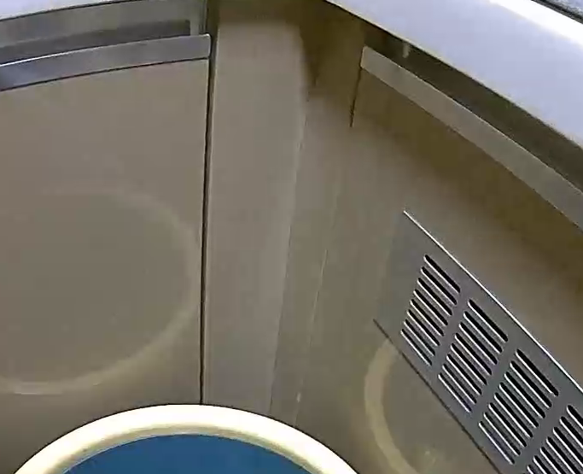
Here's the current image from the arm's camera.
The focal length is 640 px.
How far from the camera would you say the point at 300,45 is?
38.7 cm
depth of the point at 62,197
36.3 cm
Report the depth value at the point at 12,229.
35.6 cm
Which is closest to the camera between the point at 425,173 and the point at 123,459?
the point at 425,173
What's the distance to the point at 326,32 from the camera position?
37.7 cm
distance camera the point at 557,155
24.1 cm
